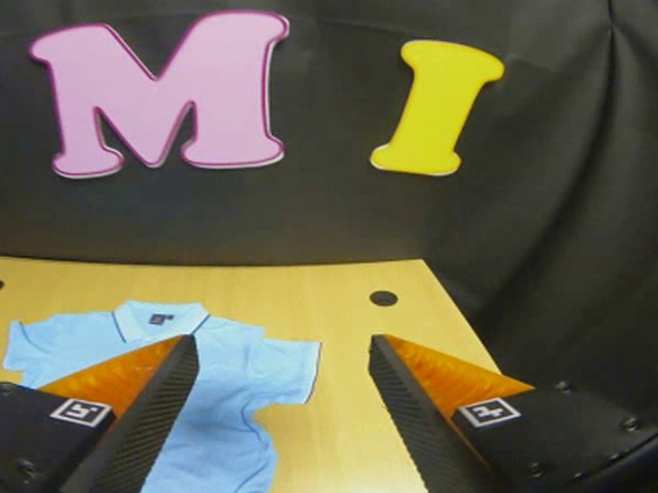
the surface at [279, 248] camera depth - 682 mm
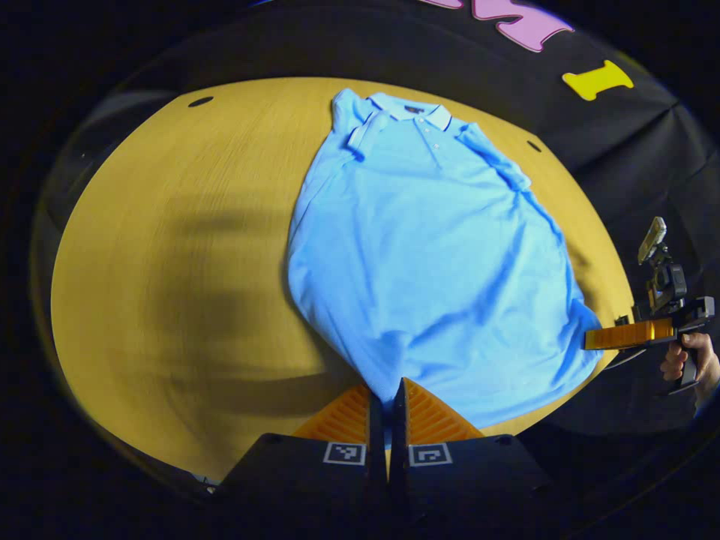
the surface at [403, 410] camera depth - 97 mm
